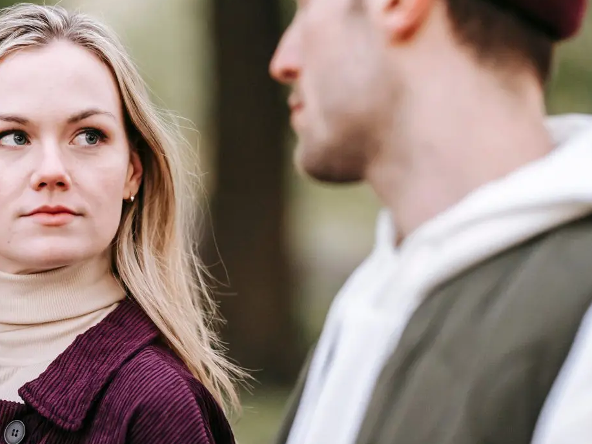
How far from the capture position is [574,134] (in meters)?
1.69

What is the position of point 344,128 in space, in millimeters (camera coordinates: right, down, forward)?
(62, -121, 1673)

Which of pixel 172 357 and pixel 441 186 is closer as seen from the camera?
pixel 441 186

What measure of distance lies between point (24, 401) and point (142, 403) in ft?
0.72

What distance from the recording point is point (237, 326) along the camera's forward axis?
36.5ft

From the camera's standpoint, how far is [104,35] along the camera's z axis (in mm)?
2476

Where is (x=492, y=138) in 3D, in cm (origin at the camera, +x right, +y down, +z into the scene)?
(25, -10, 164)

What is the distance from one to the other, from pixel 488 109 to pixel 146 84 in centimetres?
120

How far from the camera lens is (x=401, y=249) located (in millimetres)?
1679

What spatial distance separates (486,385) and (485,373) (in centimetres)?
1

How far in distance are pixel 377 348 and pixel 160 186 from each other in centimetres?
99

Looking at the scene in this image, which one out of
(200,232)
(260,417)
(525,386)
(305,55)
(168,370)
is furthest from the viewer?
(260,417)

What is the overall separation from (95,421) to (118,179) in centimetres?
44

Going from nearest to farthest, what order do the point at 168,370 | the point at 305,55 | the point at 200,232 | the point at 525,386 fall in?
the point at 525,386 → the point at 305,55 → the point at 168,370 → the point at 200,232

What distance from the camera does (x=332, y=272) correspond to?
28.8 metres

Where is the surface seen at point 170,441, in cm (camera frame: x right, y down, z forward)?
(-22, 38, 224)

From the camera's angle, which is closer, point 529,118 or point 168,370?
point 529,118

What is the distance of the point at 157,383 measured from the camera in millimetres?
2293

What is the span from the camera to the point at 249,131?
10873mm

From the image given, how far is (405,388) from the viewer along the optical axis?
5.06ft

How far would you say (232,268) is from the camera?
10942 mm

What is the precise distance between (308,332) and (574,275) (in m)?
12.7

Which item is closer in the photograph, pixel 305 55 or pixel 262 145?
pixel 305 55
